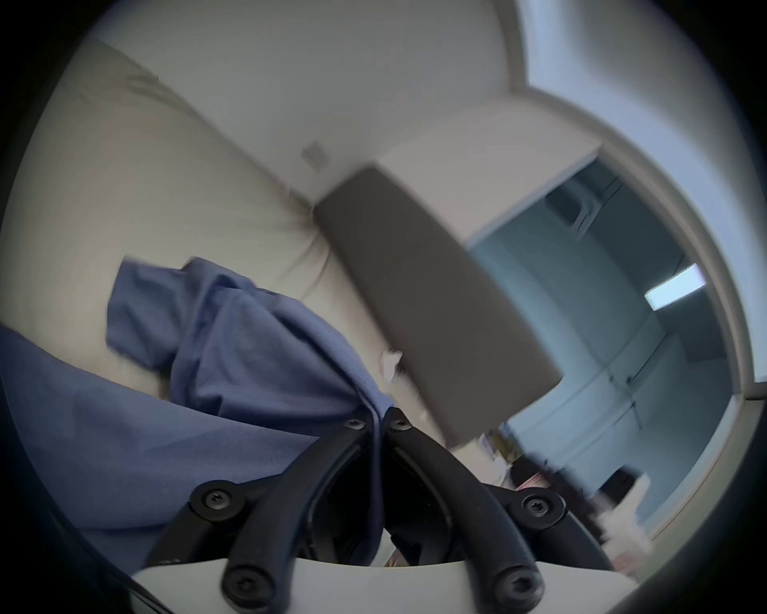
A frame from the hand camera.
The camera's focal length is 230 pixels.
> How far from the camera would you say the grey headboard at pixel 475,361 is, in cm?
71.6 cm.
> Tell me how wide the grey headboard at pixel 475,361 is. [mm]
444 mm.
